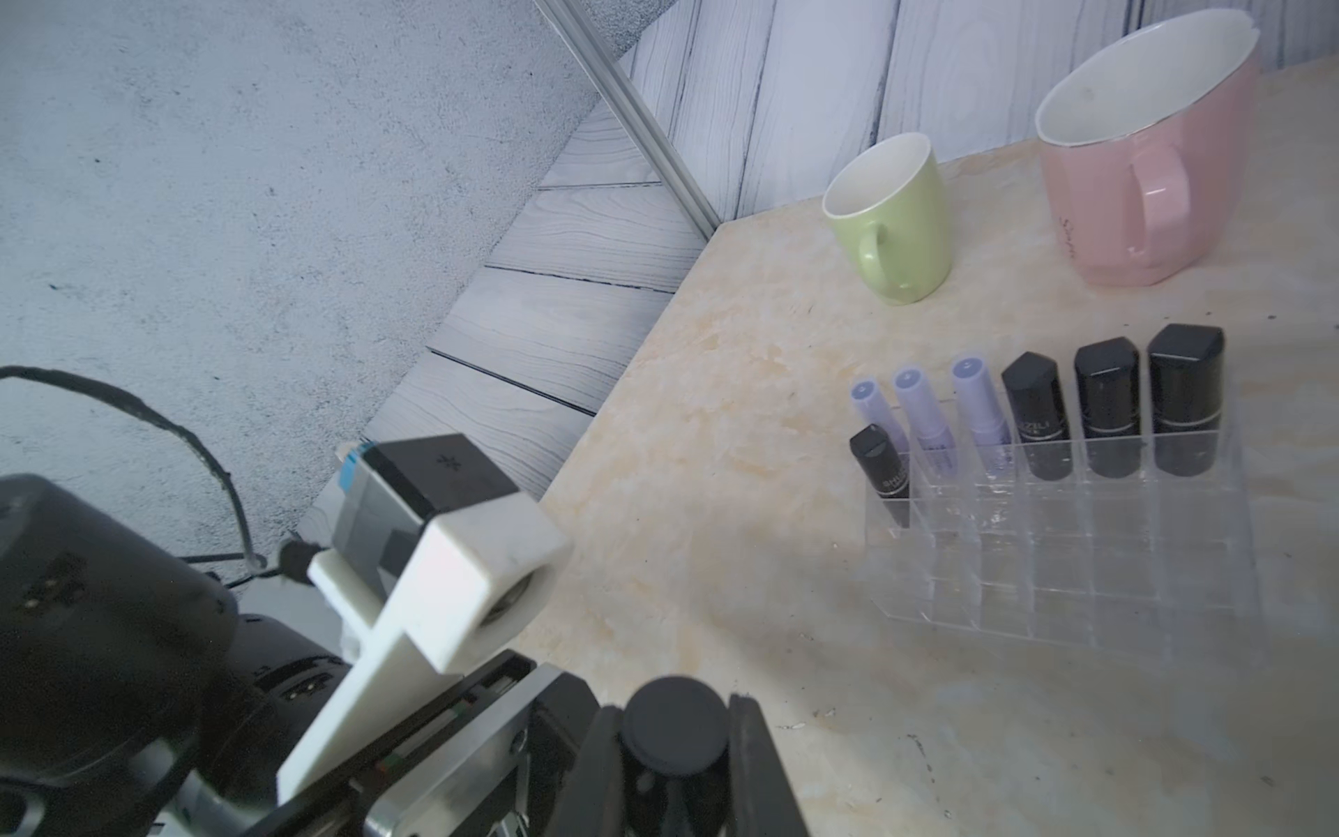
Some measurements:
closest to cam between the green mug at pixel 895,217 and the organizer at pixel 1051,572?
The organizer
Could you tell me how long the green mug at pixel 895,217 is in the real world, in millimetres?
Roughly 121 mm
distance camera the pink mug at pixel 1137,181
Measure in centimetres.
Roughly 22.7 cm
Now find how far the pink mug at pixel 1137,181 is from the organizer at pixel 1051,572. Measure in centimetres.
Roughly 18.4 cm
